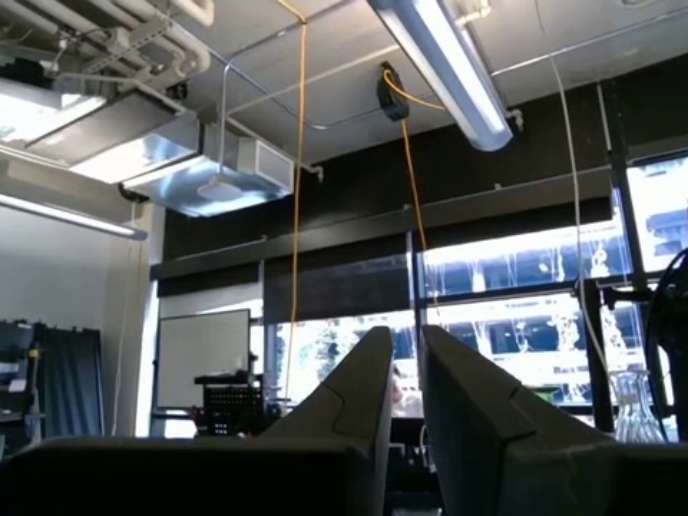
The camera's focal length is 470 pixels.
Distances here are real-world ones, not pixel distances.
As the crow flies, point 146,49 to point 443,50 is 1.46 m.
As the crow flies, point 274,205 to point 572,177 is 2.31 m.
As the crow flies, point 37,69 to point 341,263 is 2.23 m.
